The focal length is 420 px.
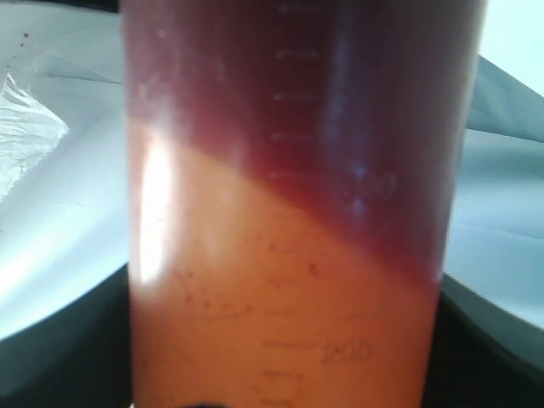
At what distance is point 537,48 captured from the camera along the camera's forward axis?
0.289 metres

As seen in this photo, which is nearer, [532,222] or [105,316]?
[105,316]

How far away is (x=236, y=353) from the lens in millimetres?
75

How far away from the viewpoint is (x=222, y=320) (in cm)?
7.5

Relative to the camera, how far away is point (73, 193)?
2.512ft

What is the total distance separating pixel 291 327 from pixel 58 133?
0.775m

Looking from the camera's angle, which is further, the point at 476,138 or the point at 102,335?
the point at 476,138

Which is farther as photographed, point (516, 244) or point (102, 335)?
point (516, 244)

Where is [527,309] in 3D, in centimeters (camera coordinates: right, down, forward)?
(50.5, 24.5, 83.1)

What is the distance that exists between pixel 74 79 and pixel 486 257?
854 millimetres

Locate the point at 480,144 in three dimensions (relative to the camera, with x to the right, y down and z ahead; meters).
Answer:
(0.422, -0.082, 0.847)

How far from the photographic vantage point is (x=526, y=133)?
33.30 inches

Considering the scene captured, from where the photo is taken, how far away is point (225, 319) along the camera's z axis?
0.075m

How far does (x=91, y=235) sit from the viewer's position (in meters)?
0.764

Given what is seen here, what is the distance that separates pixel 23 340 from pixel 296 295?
49mm

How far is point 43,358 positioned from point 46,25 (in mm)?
866

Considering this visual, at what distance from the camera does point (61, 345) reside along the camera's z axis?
0.074 meters

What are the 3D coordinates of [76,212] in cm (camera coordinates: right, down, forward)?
(-35.1, 4.9, 76.5)

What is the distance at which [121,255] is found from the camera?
0.767 meters

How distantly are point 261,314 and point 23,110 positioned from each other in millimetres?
789

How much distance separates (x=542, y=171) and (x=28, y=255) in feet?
3.265
